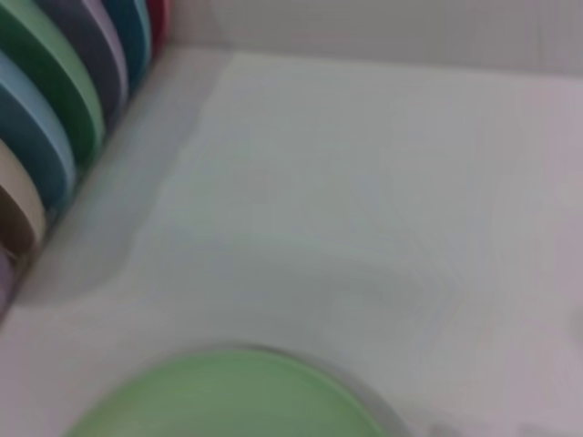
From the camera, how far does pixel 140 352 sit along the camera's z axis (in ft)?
1.078

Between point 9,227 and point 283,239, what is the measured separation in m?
0.152

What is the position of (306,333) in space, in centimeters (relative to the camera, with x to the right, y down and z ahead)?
(0.5, 6.5, 31.7)

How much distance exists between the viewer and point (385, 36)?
372 mm

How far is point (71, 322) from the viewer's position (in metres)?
0.347

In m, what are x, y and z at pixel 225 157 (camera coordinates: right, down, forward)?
(-0.051, -0.044, 0.390)

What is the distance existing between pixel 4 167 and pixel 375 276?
20.0 centimetres

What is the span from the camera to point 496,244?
12.50 inches

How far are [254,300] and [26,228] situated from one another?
130mm

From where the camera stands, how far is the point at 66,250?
37.8 cm

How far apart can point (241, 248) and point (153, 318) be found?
0.068 meters

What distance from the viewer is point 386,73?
395 millimetres

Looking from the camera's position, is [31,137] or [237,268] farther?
[237,268]

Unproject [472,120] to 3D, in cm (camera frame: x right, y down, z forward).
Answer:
(11.4, -6.5, 36.2)

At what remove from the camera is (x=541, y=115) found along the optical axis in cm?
35.4

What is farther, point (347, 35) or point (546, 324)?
point (347, 35)

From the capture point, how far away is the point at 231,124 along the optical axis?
0.405 m

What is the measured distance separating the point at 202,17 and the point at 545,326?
30.5 centimetres

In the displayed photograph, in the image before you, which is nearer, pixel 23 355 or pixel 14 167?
pixel 14 167

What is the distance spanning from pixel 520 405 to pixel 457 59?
223 millimetres

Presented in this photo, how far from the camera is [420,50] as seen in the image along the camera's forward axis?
375mm
